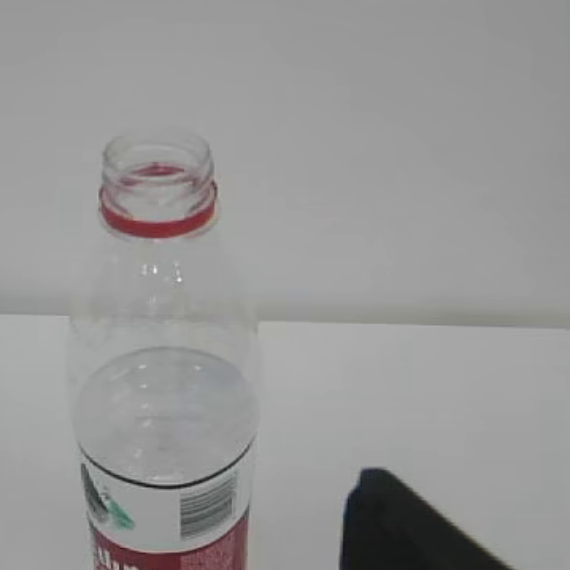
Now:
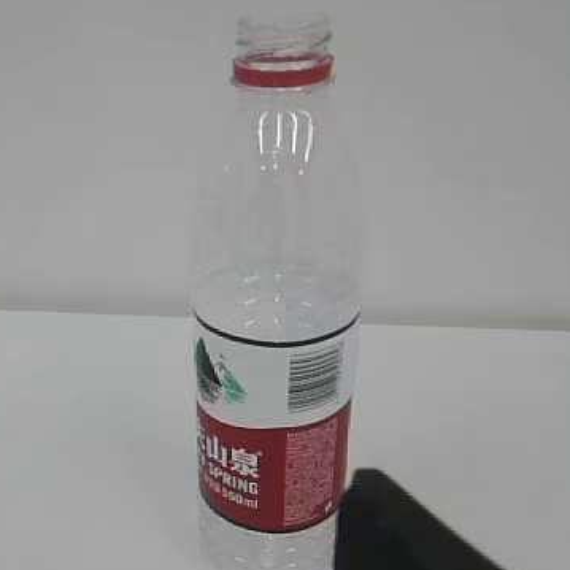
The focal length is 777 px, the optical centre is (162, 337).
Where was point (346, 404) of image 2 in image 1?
[244, 513]
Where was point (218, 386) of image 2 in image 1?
[105, 511]
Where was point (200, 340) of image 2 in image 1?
[84, 465]
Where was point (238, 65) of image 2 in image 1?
[107, 207]
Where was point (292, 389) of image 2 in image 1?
[184, 522]
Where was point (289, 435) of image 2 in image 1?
[183, 558]
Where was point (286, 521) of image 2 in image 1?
out of view
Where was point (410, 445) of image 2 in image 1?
[315, 478]
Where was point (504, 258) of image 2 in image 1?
[414, 254]
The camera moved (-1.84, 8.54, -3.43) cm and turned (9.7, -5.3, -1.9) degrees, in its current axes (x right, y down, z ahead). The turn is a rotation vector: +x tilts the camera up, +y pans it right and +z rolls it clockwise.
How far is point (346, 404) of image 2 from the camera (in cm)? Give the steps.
Match in image 1: (244, 513)
Lens distortion: small
With the camera's turn undone = (244, 513) rotated by (-9.7, 5.3, 1.9) degrees = (316, 666)
Disparity in y = 666 − 404 = 262 px
Pixels from centre = 666 − 337 = 329 px
Depth = (focal length × move down − pixels from centre × move ahead) / disparity = (777 × 8.54 − 329 × (-3.43)) / 262 = (6635.58 − (-1128.47)) / 262 = 7764.05 / 262 = 29.6 cm
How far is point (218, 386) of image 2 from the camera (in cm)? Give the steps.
Match in image 1: (105, 511)
Lens distortion: small
With the camera's turn undone = (105, 511) rotated by (-9.7, 5.3, 1.9) degrees = (168, 654)
Disparity in y = 654 − 386 = 268 px
Pixels from centre = 654 − 337 = 317 px
Depth = (focal length × move down − pixels from centre × move ahead) / disparity = (777 × 8.54 − 317 × (-3.43)) / 268 = (6635.58 − (-1087.31)) / 268 = 7722.89 / 268 = 28.8 cm
